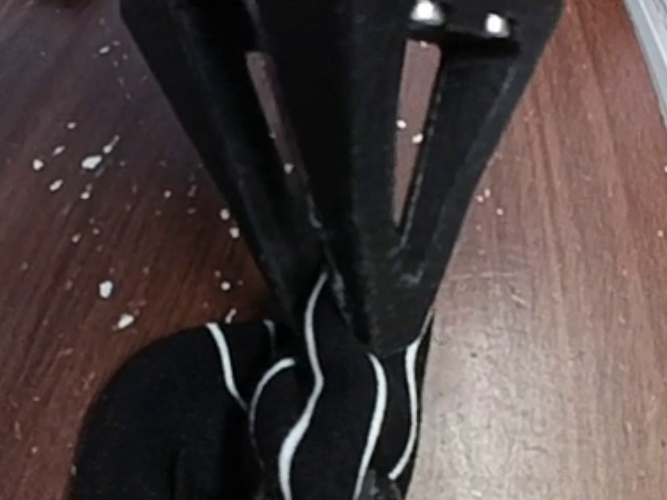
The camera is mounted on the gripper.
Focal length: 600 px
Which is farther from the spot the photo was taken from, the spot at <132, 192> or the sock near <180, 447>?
The spot at <132, 192> is farther.
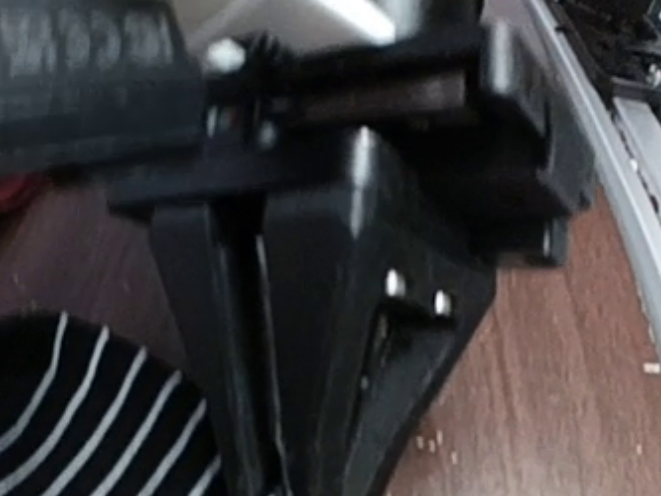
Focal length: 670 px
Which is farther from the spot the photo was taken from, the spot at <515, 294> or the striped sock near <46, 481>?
The spot at <515, 294> is farther.
